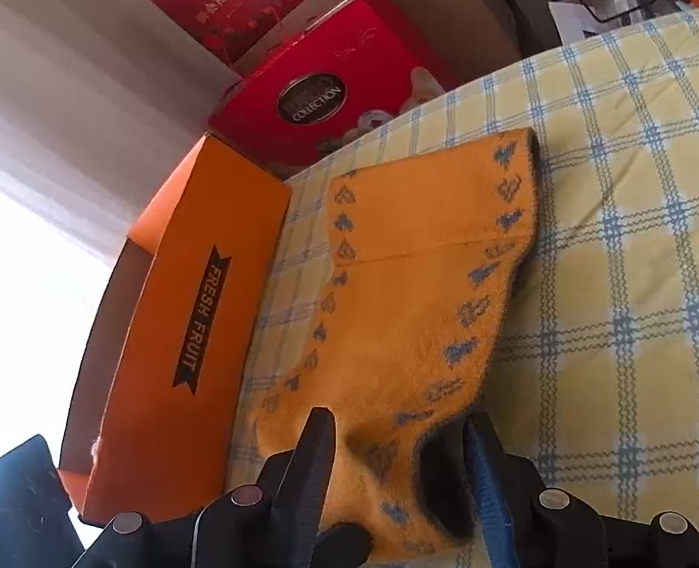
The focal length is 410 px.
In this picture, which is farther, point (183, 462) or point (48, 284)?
point (48, 284)

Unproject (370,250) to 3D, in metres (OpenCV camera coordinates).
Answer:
(0.011, -0.018, 0.222)

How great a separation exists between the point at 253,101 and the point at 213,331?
0.415 metres

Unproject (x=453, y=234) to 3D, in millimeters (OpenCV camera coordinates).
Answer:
(48, -24, 188)

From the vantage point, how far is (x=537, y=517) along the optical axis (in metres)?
0.065

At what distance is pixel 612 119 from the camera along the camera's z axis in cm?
16.1

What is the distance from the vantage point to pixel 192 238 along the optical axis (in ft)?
0.866

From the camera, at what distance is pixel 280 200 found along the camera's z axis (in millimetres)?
344

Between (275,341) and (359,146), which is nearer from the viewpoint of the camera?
(275,341)

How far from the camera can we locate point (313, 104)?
1.779 ft

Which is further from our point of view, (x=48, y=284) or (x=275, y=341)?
(x=48, y=284)

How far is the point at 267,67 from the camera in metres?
0.496

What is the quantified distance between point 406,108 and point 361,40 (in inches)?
4.76

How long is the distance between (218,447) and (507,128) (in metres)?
0.266

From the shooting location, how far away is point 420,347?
0.158 meters

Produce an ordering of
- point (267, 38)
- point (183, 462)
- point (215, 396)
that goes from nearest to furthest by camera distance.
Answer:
point (183, 462) → point (215, 396) → point (267, 38)

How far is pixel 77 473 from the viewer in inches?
13.37

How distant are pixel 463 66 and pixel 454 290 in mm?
512

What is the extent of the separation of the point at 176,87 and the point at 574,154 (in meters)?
0.616

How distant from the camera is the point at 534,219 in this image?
162 mm

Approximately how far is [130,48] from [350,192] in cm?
53.4

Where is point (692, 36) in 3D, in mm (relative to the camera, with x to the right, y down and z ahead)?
(187, -149, 139)

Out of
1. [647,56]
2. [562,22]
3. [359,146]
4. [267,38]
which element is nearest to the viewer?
[647,56]
